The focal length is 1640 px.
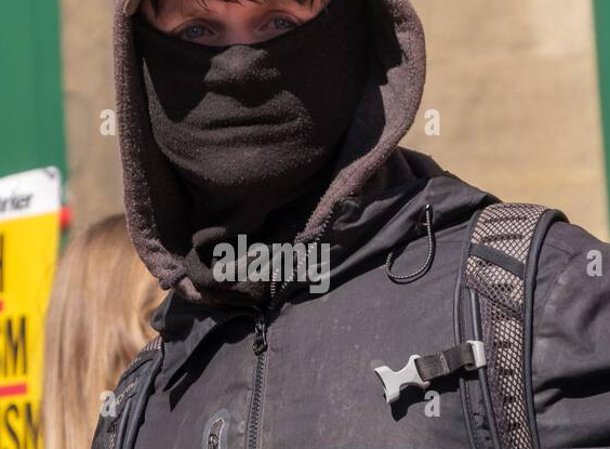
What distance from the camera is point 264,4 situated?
2.60 meters

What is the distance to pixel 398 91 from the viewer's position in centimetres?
259

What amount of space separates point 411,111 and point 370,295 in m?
0.32

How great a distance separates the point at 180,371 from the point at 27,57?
4.68 metres

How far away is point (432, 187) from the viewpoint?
247 cm

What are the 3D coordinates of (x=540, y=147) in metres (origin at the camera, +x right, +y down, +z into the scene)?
(0.81, -0.26, 5.69)

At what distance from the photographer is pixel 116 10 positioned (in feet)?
8.63

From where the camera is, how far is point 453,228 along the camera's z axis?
94.4 inches

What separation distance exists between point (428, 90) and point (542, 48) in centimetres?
44

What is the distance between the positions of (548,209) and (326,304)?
37cm

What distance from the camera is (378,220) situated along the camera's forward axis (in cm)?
244

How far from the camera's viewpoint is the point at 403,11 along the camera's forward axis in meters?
2.63

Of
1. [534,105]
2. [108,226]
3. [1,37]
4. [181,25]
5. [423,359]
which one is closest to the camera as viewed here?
[423,359]

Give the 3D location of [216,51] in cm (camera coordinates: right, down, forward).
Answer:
(-14, -27, 258)

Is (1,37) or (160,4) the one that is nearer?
(160,4)

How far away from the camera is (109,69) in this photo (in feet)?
21.7

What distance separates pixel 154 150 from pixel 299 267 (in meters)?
0.39

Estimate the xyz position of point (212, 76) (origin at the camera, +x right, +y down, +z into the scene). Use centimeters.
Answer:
(-14, -23, 256)

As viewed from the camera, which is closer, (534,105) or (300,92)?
(300,92)

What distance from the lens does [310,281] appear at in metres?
2.47

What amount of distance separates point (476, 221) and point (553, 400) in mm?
302

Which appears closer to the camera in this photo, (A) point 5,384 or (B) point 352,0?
(B) point 352,0

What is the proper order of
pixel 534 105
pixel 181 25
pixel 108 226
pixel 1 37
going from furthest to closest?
1. pixel 1 37
2. pixel 534 105
3. pixel 108 226
4. pixel 181 25
